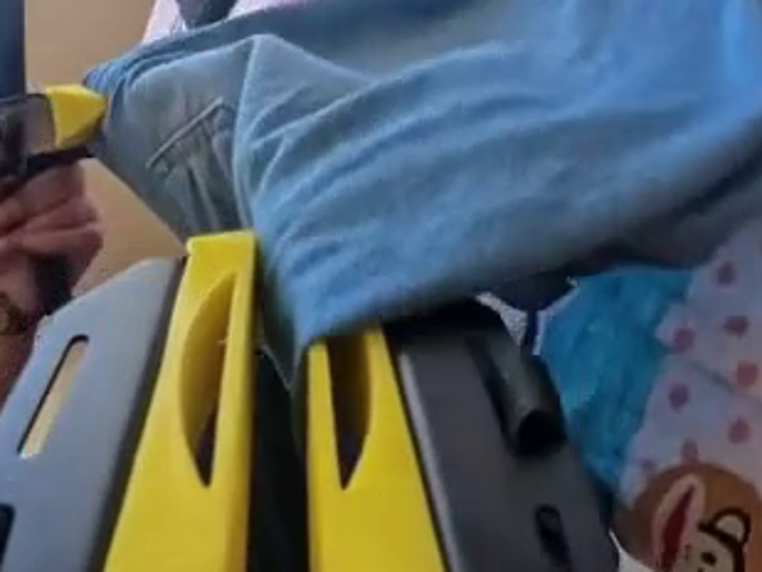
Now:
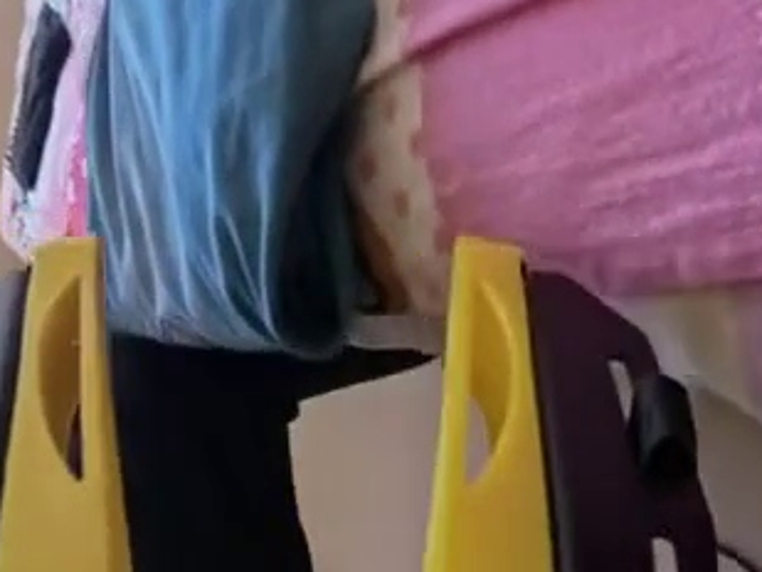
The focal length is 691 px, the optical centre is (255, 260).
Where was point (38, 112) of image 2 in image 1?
out of view
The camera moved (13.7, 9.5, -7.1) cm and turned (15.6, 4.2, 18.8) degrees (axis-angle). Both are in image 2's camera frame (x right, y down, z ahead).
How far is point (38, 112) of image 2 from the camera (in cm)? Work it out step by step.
In image 1: out of view, so can't triangulate
Estimated depth ≈ 87.2 cm
